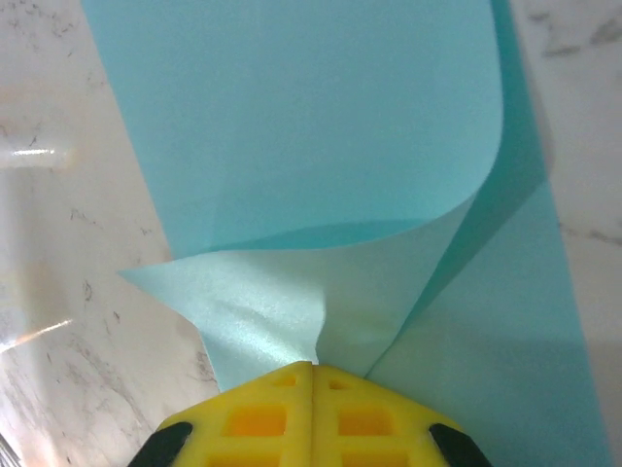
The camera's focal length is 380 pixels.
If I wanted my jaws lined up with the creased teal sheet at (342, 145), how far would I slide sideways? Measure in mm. right: 5
